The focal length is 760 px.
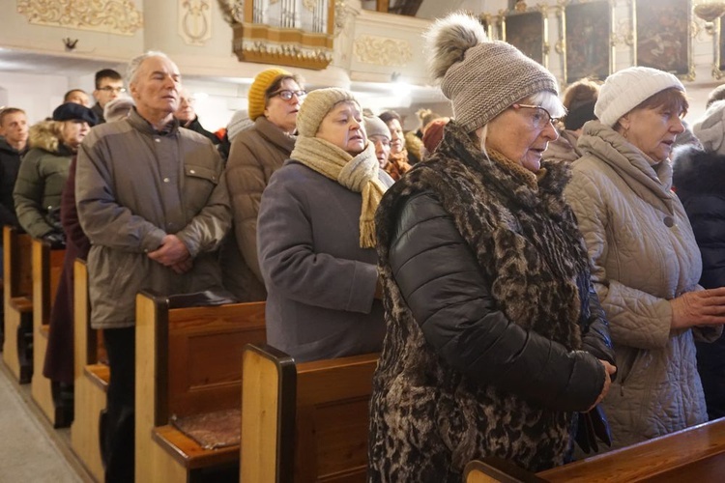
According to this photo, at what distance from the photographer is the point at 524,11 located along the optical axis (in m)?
10.5

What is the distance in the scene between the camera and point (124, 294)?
2727 millimetres

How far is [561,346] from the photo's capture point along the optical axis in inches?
51.0

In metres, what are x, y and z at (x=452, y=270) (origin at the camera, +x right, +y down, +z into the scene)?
(0.15, 0.05, 1.27)

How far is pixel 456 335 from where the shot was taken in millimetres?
1257

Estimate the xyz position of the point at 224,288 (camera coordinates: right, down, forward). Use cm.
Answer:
(-54, 18, 297)

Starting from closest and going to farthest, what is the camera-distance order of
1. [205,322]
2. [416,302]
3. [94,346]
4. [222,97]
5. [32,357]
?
[416,302] → [205,322] → [94,346] → [32,357] → [222,97]

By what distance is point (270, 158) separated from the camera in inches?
107

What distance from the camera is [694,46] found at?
360 inches

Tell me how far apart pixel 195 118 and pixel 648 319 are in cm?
279

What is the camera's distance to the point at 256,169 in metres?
2.74

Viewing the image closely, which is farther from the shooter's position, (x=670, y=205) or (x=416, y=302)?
(x=670, y=205)

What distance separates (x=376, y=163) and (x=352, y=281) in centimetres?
39

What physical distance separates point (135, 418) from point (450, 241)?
5.84 feet

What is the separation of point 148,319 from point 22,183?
2219 millimetres

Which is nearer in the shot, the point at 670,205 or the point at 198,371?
the point at 670,205

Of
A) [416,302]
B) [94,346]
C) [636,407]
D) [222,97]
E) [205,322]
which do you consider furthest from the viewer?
[222,97]

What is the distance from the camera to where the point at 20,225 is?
4.56m

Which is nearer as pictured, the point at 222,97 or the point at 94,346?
the point at 94,346

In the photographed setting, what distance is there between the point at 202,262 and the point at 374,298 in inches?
41.2

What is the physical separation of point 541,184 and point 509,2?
1035 cm

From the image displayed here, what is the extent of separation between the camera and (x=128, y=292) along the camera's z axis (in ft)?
8.96

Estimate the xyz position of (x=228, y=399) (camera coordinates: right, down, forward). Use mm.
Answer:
(-460, 543, 2623)
